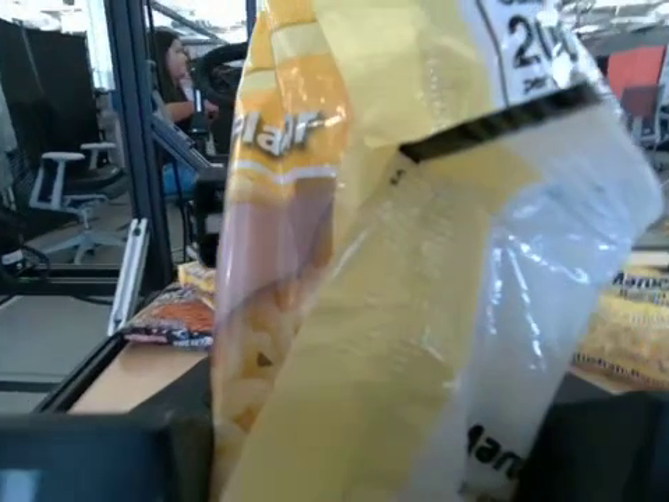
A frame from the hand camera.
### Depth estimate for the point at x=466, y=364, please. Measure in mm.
65 millimetres

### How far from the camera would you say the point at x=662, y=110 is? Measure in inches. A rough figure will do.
149 inches

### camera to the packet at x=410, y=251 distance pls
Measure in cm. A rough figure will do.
6 centimetres

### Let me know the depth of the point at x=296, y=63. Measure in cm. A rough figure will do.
8 centimetres

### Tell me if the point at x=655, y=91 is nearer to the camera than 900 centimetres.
yes

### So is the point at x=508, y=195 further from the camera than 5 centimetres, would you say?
yes

